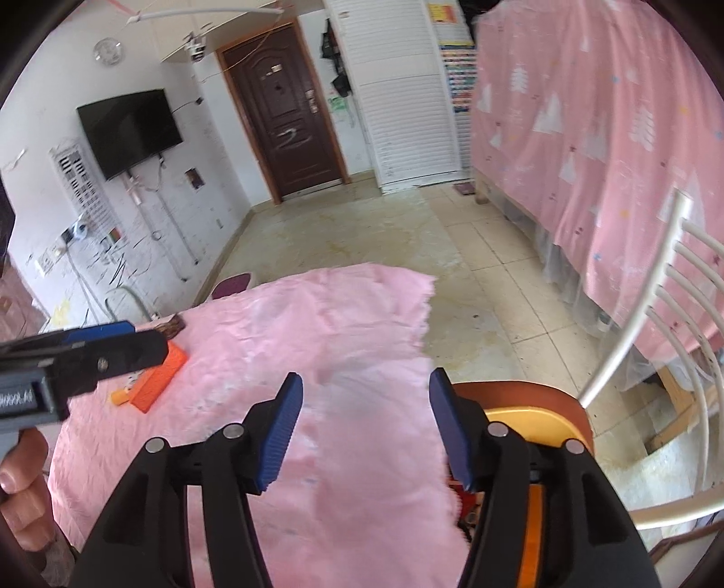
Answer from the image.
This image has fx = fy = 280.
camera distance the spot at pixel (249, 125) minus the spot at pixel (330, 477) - 210.4cm
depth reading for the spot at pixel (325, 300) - 26.6cm
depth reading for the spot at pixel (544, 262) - 113.9cm
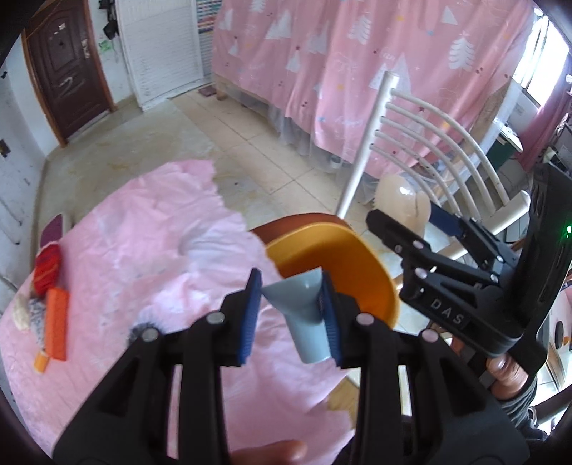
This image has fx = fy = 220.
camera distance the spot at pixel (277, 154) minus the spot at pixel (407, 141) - 58.7cm
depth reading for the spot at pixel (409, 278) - 9.9cm
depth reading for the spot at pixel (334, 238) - 38.7cm
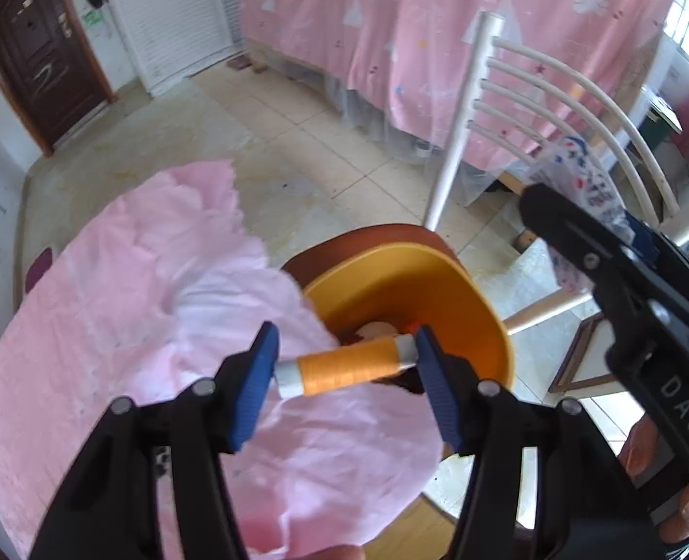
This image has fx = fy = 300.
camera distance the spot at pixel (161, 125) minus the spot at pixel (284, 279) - 122.6cm
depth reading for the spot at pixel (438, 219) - 58.1cm
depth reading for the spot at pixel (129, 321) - 17.5cm
